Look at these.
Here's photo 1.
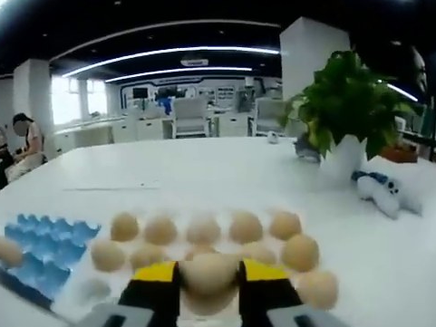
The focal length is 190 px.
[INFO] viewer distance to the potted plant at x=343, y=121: 36.3cm
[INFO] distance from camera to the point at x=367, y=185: 34.0cm
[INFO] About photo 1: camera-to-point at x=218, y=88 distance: 607.9cm
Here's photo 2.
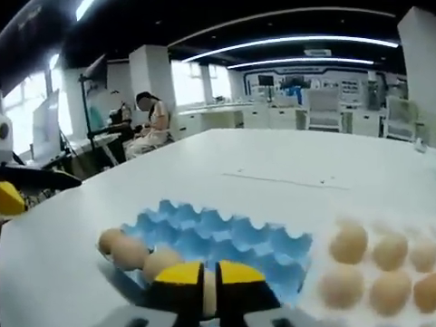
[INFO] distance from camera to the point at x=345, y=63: 499.1cm
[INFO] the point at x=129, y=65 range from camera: 426.8cm
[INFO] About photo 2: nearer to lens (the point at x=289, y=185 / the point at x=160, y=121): The point at x=289, y=185
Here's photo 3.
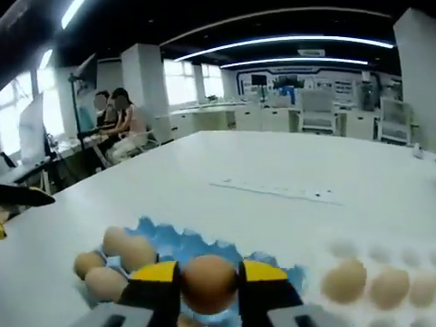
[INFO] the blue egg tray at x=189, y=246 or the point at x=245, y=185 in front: The blue egg tray at x=189, y=246
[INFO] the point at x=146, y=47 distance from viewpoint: 359.4cm
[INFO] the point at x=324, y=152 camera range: 57.0cm
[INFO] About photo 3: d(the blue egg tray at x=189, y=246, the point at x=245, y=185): 22.7cm
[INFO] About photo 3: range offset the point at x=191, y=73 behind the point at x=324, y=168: 552.5cm
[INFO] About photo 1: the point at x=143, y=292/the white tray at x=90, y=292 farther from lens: The white tray at x=90, y=292
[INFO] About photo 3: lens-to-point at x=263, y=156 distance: 58.8cm
